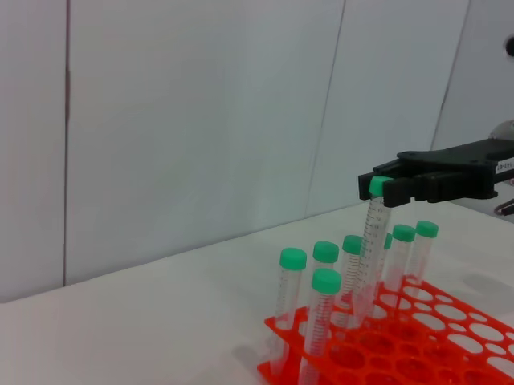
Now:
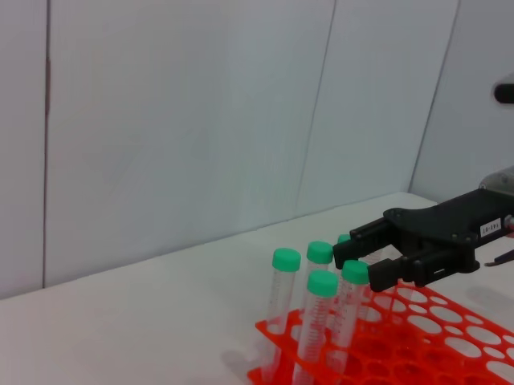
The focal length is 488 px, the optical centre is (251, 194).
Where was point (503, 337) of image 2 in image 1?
[506, 335]
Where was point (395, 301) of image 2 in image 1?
[401, 299]
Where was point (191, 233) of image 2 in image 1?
[204, 232]
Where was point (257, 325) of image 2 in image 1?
[266, 321]
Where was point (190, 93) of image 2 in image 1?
[202, 98]
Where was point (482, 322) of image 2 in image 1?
[485, 320]
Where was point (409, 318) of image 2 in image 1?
[414, 315]
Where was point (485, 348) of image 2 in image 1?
[487, 344]
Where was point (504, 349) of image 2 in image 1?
[506, 346]
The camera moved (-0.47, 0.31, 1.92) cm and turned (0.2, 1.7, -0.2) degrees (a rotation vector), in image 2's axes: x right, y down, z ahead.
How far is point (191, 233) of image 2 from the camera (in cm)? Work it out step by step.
In image 1: (204, 232)
Lens distortion: small
With the camera's turn undone = (204, 232) rotated by (-0.2, -1.7, 0.2) degrees = (189, 234)
Shift in x = 189 - 191 = -2 px, too small to triangulate
Depth ≈ 62.5 cm
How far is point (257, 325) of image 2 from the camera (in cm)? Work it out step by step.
In image 1: (266, 321)
Lens distortion: small
With the camera's turn undone = (266, 321) rotated by (-0.2, -1.7, 0.2) degrees = (251, 323)
Shift in x = 251 - 257 = -6 px, too small to triangulate
Depth ≈ 38.6 cm
